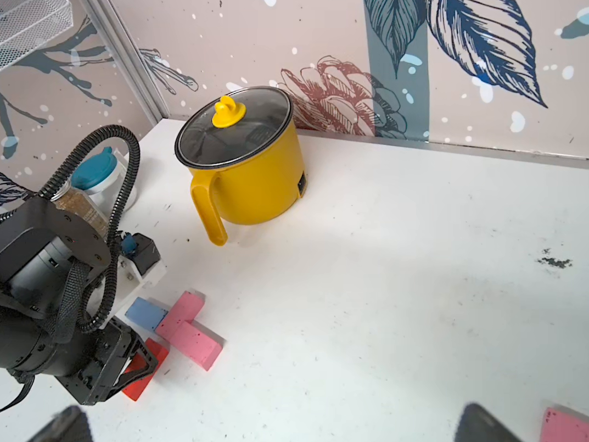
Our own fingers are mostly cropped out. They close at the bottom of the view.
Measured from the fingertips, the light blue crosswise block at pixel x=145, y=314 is forty-three centimetres away.
